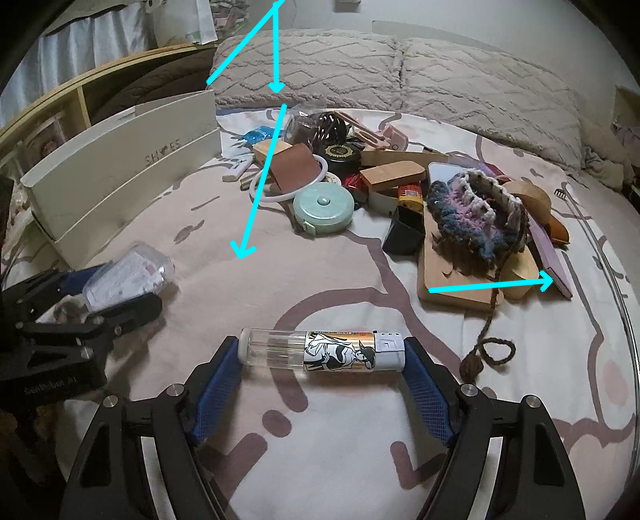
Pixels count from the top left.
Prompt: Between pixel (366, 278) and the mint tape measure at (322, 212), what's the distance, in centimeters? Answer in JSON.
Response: {"answer_cm": 6.5}

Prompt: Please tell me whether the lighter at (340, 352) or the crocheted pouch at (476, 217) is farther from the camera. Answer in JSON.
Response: {"answer": "crocheted pouch"}

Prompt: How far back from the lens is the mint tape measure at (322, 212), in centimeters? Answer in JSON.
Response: {"answer_cm": 18.9}

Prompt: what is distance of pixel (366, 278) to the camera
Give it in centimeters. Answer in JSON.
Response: {"answer_cm": 16.1}

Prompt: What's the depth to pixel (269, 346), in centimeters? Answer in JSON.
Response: {"answer_cm": 11.1}

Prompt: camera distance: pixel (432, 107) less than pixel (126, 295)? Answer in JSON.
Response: {"answer": false}

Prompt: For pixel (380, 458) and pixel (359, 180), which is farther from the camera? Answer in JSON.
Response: {"answer": "pixel (359, 180)"}

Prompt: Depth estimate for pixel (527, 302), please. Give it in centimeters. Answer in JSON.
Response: {"answer_cm": 14.2}

